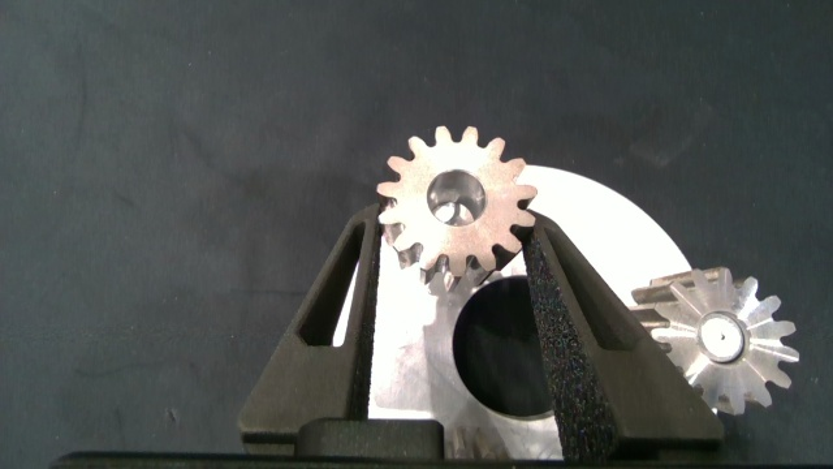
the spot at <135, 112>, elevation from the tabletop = 0 mm
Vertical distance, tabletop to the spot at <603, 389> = 89 mm
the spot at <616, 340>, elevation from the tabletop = 78 mm
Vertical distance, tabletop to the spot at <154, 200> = 0 mm
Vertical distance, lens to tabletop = 165 mm
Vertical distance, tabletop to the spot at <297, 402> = 94 mm
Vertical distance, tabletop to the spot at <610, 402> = 91 mm
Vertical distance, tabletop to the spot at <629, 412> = 92 mm
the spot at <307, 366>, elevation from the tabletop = 90 mm
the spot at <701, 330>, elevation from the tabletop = 38 mm
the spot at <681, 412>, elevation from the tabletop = 92 mm
